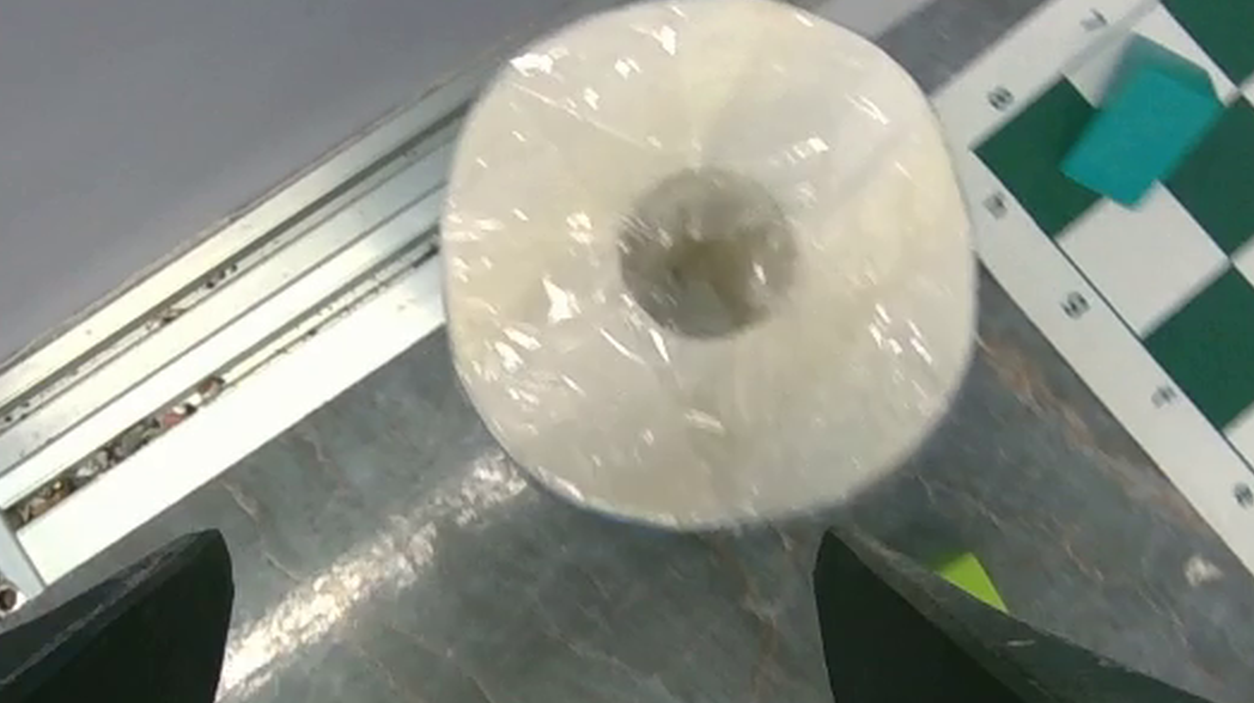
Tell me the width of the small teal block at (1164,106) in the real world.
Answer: 27 millimetres
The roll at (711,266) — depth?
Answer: 204 millimetres
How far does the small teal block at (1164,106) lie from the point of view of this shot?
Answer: 288 millimetres
